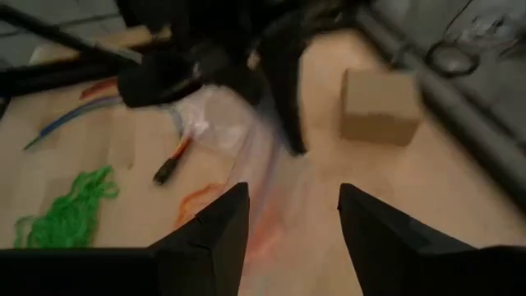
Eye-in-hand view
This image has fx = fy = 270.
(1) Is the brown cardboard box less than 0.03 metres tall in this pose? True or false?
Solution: false
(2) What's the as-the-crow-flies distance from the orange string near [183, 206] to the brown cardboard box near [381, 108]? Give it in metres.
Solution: Just about 0.305 metres.
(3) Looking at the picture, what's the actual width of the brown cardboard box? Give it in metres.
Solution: 0.106 metres wide.
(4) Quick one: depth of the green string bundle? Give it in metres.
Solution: About 0.328 metres from the camera.
